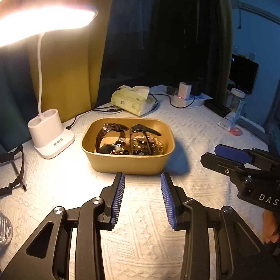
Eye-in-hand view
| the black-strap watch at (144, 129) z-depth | 8.8 inches |
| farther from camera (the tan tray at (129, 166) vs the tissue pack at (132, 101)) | the tissue pack |
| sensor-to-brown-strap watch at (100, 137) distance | 9.0 inches |
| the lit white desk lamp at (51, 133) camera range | 10.7 inches |
